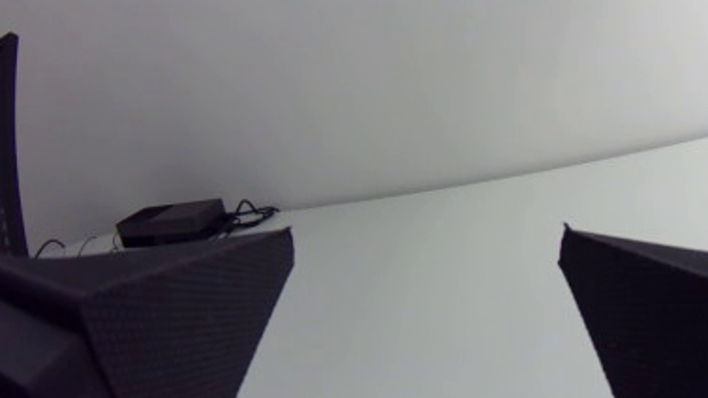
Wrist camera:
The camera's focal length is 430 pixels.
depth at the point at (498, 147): 75.0 centimetres
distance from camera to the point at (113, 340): 5.6 centimetres
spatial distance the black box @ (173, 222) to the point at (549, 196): 68.2 centimetres
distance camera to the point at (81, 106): 94.2 centimetres
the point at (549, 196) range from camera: 61.7 centimetres
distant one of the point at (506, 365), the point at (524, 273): the point at (524, 273)
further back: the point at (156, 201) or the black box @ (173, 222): the point at (156, 201)
